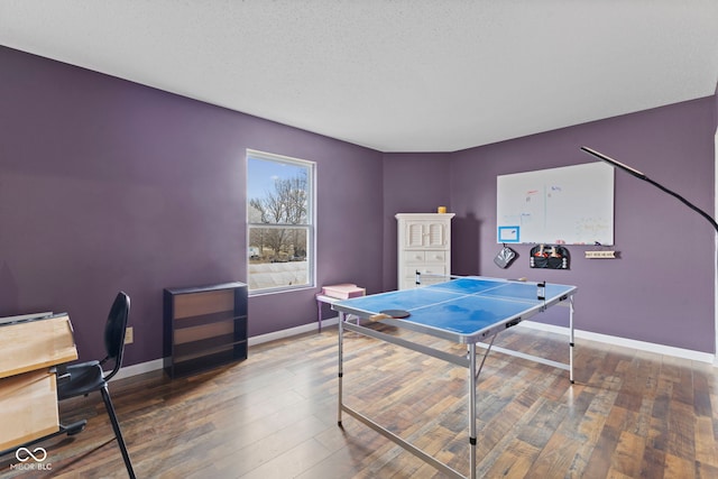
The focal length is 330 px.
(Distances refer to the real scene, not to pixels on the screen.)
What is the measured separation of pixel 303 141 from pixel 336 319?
7.97 ft

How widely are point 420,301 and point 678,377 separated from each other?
2549 mm

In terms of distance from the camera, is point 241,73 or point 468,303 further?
point 241,73

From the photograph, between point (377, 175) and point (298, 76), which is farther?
point (377, 175)

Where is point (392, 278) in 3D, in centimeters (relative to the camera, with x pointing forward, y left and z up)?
(529, -53, -63)

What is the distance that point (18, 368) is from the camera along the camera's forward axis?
1.30m

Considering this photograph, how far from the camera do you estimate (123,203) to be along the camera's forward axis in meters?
2.85

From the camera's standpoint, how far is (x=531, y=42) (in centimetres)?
229

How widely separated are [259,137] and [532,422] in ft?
12.1

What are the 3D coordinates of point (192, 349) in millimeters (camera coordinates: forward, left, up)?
(3080, 1566, -1034)

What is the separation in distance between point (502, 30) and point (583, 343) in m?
3.44

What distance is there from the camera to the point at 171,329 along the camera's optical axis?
2902 millimetres

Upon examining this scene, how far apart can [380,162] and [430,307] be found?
3563 mm

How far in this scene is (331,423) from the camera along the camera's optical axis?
2.20 metres

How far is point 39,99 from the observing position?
8.14 feet

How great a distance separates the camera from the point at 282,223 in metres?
4.07

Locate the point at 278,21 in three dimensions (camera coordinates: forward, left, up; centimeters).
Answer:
(208, 51, 138)

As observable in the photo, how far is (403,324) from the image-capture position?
5.90 feet

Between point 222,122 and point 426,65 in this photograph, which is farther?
point 222,122

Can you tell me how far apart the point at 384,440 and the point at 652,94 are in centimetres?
393

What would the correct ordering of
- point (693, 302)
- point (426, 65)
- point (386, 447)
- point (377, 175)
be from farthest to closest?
point (377, 175)
point (693, 302)
point (426, 65)
point (386, 447)

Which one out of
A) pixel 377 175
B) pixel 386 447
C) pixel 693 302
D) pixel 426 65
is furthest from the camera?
pixel 377 175

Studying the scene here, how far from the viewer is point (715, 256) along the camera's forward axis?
10.5 ft
